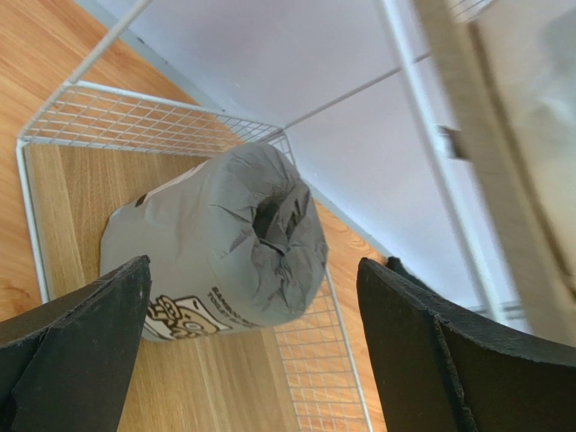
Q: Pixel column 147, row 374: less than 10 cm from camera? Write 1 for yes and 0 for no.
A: 0
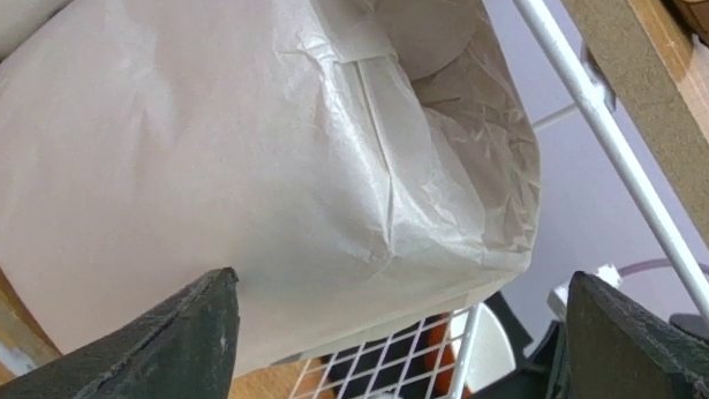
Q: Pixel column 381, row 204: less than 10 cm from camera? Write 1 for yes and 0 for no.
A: 0
